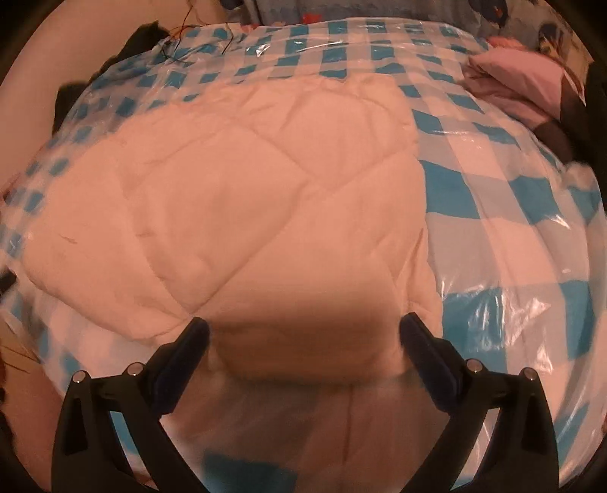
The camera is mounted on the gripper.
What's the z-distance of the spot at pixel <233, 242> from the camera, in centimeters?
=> ~11.1 centimeters
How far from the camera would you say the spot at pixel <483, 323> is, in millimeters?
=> ~96 millimeters
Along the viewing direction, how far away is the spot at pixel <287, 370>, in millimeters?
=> ~102 millimeters
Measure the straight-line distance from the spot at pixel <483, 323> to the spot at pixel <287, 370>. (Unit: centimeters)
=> ~10.8 centimeters
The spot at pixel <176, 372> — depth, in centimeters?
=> ~6.8 centimeters
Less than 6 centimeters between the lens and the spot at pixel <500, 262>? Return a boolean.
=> False
